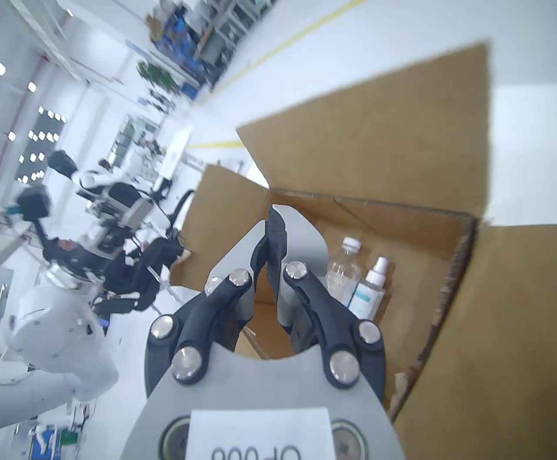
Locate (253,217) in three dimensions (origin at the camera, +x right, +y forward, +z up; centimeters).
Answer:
(-2.7, 39.8, 1.6)

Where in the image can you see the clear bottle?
(343, 269)

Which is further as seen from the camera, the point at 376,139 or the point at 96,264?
the point at 96,264

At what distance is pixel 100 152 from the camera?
6390 mm

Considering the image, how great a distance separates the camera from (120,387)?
286.4 cm

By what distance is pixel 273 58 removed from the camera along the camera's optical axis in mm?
2668

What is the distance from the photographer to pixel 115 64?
572.1 cm

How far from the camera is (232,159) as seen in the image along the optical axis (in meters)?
2.57

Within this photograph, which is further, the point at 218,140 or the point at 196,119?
the point at 196,119

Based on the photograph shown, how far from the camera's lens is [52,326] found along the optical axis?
272mm

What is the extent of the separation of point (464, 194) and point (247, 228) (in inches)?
12.44

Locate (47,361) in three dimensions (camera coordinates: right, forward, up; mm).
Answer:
(-323, 283, -200)

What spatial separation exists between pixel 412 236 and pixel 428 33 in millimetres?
1558

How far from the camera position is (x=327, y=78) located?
64.89 inches

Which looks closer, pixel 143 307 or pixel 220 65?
pixel 143 307

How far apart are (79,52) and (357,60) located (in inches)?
321.14

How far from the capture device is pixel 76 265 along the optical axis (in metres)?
0.29

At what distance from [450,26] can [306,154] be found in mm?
1558
